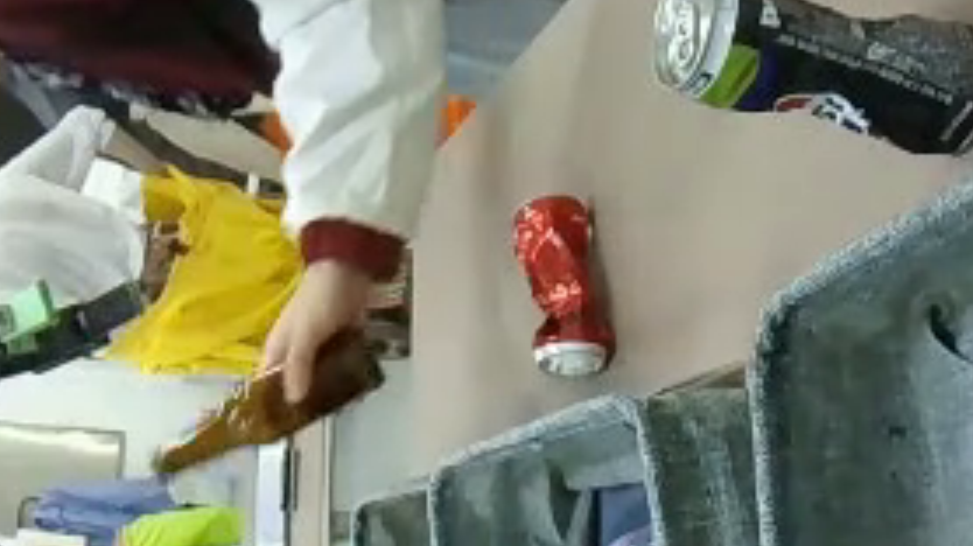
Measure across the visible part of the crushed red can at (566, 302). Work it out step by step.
True size: about 12.3 cm
Endpoints: (548, 199), (579, 375)
Size in the image = sqrt((579 - 548)^2 + (375 - 199)^2) = 179 px
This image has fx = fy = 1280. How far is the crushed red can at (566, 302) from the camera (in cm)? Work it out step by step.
Distance = focal length * true size / size in the image = 1280 * 12.3 / 179 = 88.0 cm
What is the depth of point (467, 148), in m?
1.170
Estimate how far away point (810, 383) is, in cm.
48.1
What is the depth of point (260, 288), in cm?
274.9
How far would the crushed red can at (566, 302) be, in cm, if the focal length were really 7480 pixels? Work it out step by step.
Distance = focal length * true size / size in the image = 7480 * 12.3 / 179 = 514.0 cm
